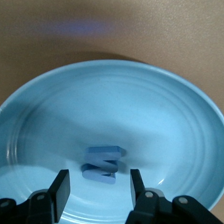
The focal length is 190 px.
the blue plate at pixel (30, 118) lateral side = left
